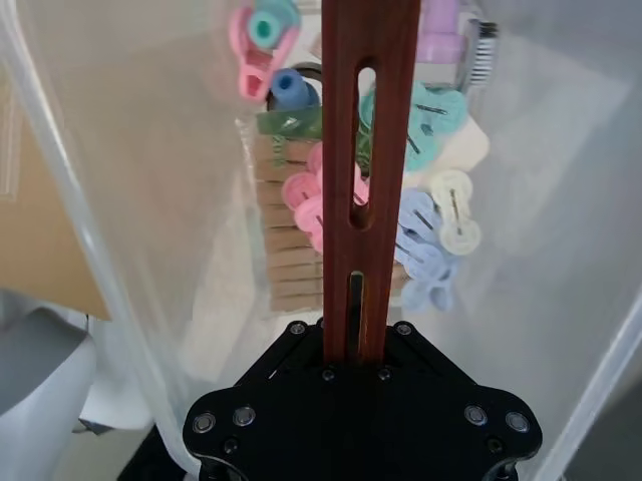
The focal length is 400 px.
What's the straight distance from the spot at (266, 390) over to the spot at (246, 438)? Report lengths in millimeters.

16 millimeters or so.

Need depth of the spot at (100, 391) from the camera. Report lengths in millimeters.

Roughly 804 millimeters.

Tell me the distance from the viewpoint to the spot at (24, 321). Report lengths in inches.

20.9 inches.

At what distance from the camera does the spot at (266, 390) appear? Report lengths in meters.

I'd estimate 0.118 meters.

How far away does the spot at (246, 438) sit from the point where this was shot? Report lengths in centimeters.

The spot at (246, 438) sits about 10.4 centimeters away.

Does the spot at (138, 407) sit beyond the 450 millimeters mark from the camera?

Yep.

